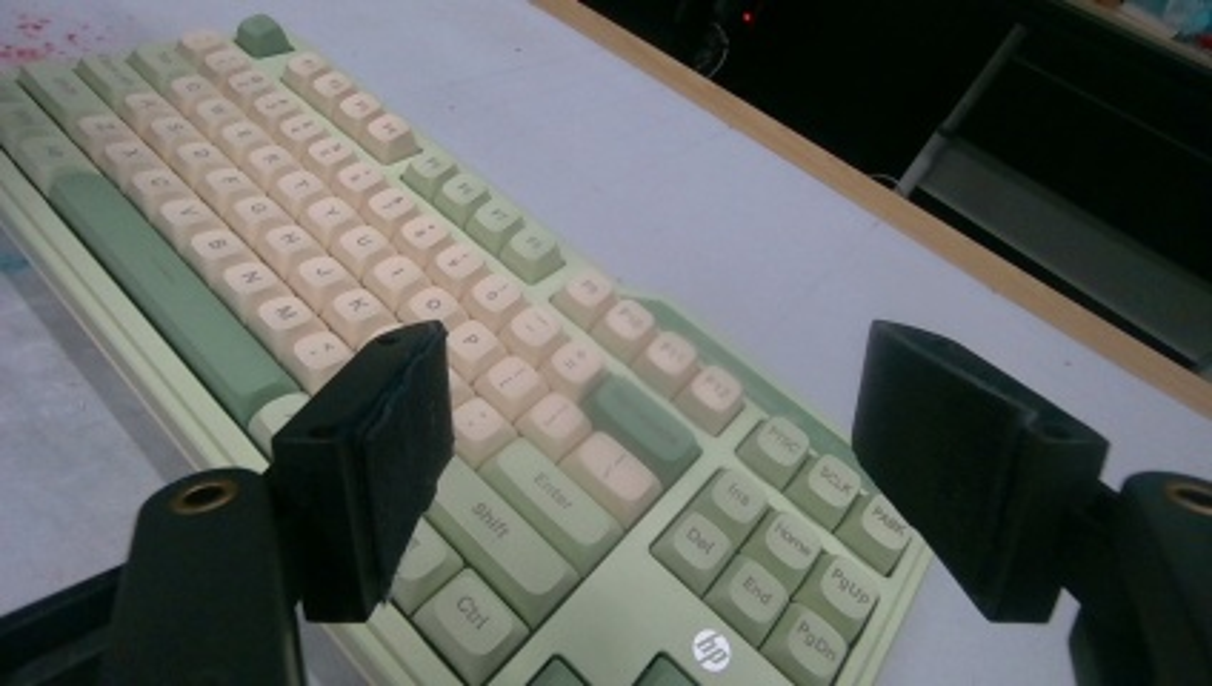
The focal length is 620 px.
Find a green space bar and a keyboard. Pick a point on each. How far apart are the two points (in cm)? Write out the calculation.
Green space bar: at (207, 335), depth: about 17.9 cm
Keyboard: at (661, 538), depth: about 17.5 cm
Difference across the image: about 14.3 cm
Depth difference = 17.9 - 17.5 = 0.4 cm
Straight-line distance = sqrt(difference across the image^2 + depth difference^2) = sqrt(14.3^2 + 0.4^2) = 14.3 cm
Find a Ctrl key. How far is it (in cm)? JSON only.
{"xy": [473, 627], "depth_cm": 14.4}
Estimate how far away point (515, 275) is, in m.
0.23
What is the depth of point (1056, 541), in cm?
7.0
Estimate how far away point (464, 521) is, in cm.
16.0
